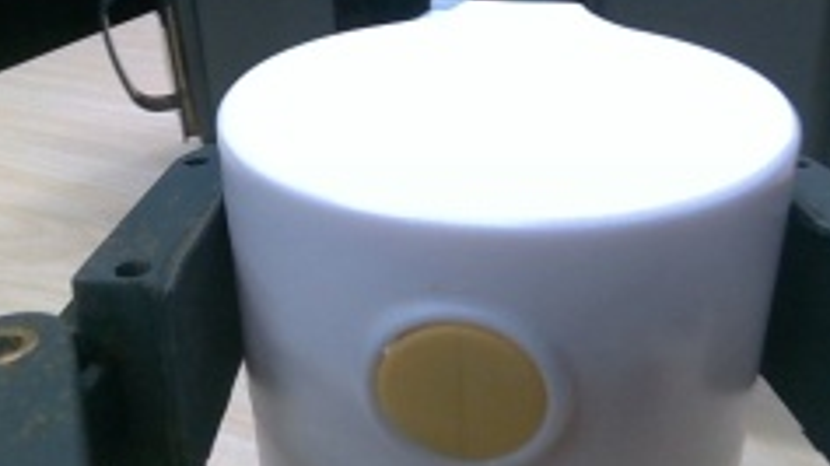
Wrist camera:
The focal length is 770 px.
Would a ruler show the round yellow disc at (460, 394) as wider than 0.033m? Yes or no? no
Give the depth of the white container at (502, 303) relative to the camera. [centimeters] 6
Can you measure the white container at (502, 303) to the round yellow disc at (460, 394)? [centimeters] 1
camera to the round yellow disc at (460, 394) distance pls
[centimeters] 7
